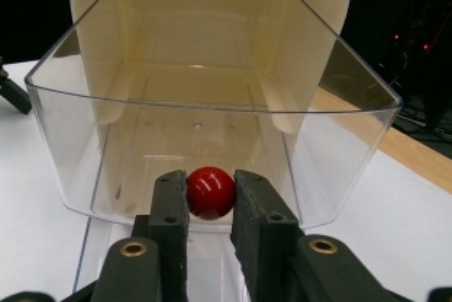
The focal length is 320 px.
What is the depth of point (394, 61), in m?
1.733
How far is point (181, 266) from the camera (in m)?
0.074
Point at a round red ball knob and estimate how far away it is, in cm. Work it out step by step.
Location: (210, 192)
Edges: (210, 167), (210, 219)
Apparent span = 219 - 167 = 52 px
Physical span ≈ 1.8 cm
Distance = focal length × physical span / apparent span = 320 × 1.8 / 52 = 11.1 cm
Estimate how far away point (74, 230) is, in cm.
26.1
